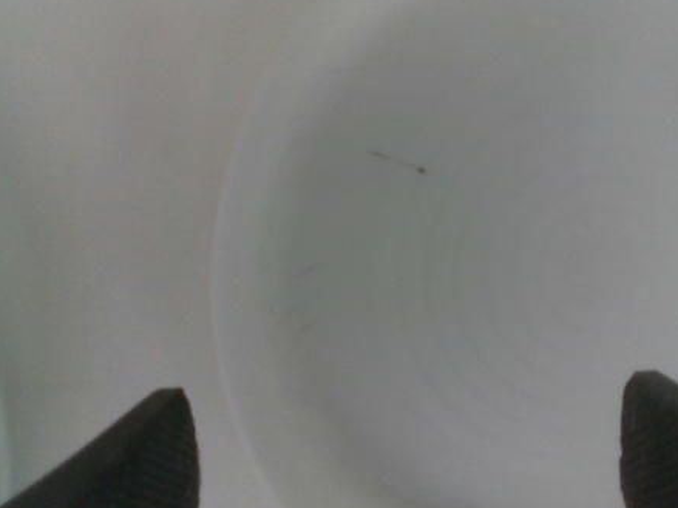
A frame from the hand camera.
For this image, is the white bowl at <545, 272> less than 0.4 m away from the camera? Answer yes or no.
Yes
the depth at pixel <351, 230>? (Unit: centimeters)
Approximately 16.6 cm
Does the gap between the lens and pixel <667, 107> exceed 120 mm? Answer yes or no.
Yes
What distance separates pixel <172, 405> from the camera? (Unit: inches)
Approximately 4.3 in
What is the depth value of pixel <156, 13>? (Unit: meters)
Approximately 0.158 m
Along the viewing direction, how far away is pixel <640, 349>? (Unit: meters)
Approximately 0.176 m
